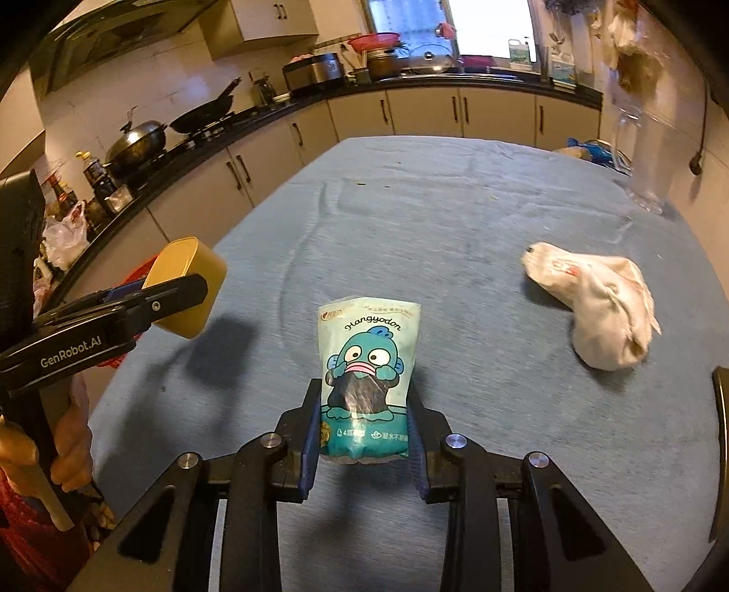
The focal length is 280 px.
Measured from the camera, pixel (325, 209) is 0.318 metres away.
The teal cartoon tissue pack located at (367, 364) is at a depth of 0.108 metres.
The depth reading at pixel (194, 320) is 0.156 metres.
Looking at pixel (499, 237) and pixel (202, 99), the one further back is pixel (202, 99).
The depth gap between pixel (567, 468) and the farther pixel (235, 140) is 0.753 metres.
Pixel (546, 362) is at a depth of 0.149 metres.
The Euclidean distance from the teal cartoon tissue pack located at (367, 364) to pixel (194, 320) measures 0.119 metres.
